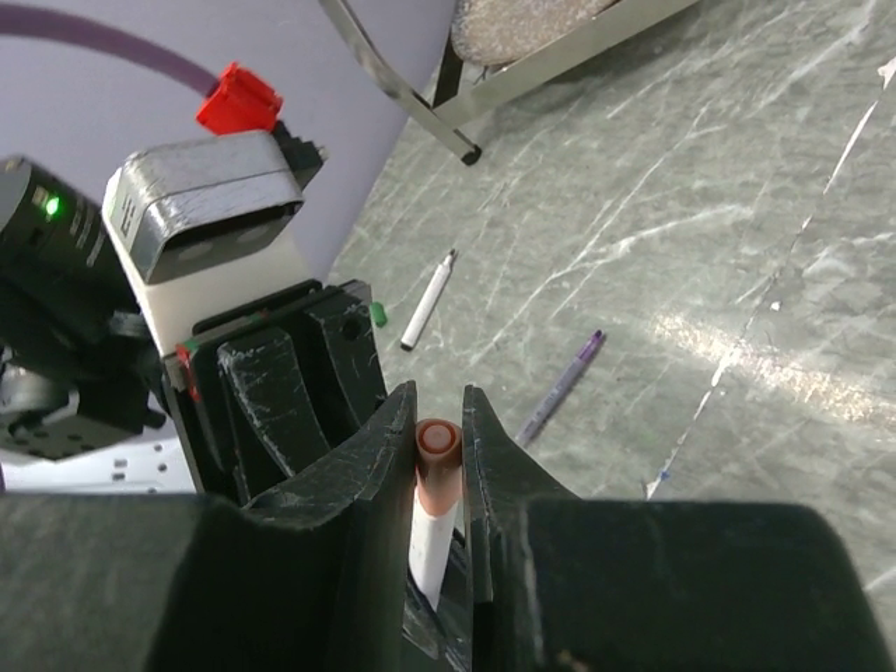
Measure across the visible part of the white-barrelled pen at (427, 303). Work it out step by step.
True span ≈ 11.1 cm
Edge pixels: (405, 349), (454, 250)
Span in pixels = √((454 - 405)² + (349 - 250)²) = 110 px
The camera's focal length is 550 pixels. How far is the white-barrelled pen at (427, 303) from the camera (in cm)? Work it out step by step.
Distance = focal length · true span / span in pixels = 550 · 11.1 / 110 = 55.5 cm
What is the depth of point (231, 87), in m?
0.159
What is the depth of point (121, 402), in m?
0.259
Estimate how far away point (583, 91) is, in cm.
50.4
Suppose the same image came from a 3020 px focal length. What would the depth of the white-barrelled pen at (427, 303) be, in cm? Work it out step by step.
Distance = focal length · true span / span in pixels = 3020 · 11.1 / 110 = 304.7 cm
